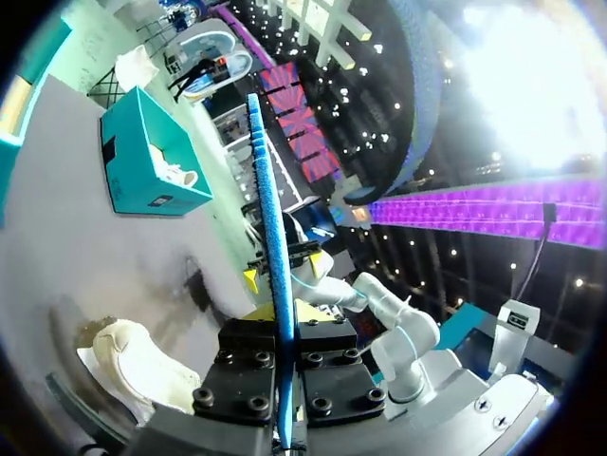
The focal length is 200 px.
The distance from the camera to the point at [201, 314] is 0.47 m.
The camera sees the insole at [270, 237] at a depth of 0.08 m.
The insole at [270, 237] and the point at [201, 314] sit about 0.52 m from each other.
The point at [419, 113] has a depth from the camera of 3.24 m.
The point at [394, 111] is at a depth of 4.26 m.
